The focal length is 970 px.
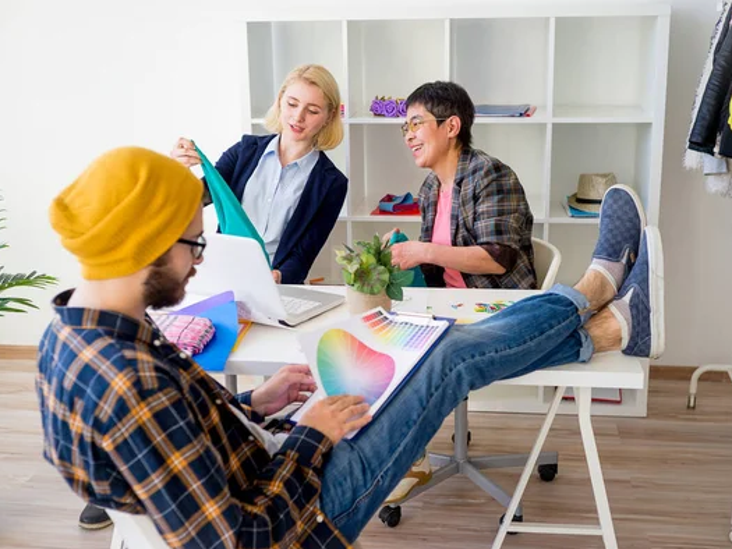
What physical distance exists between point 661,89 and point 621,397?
116 cm

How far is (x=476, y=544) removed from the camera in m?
2.81

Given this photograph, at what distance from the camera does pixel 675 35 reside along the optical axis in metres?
3.75

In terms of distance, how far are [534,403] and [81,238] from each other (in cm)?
257

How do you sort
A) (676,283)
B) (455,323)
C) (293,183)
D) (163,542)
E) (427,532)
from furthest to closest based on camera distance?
(676,283)
(293,183)
(427,532)
(455,323)
(163,542)

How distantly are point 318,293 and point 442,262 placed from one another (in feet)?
1.70

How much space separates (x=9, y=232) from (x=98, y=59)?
88 cm

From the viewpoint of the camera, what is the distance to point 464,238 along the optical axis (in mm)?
3115

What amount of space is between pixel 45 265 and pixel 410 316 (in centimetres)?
261

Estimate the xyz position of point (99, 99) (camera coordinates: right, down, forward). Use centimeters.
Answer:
(-115, -75, 416)

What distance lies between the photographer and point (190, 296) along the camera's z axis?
2.47 metres

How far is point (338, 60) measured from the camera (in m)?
4.02

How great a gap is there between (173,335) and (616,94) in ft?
7.89

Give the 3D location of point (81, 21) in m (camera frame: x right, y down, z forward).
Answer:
(-1.20, -1.07, 4.10)

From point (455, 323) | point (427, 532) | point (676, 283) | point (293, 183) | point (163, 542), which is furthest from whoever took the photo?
point (676, 283)

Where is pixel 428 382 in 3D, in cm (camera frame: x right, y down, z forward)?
(13, 22, 196)

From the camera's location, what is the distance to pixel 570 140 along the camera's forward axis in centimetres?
392

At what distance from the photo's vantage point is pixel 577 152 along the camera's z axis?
3936 mm

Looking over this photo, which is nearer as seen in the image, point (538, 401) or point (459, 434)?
point (459, 434)

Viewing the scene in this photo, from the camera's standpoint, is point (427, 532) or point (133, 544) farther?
point (427, 532)

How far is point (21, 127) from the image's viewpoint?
13.8 ft

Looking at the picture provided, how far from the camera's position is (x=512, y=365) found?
2.05 metres

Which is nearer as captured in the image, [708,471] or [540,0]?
[708,471]
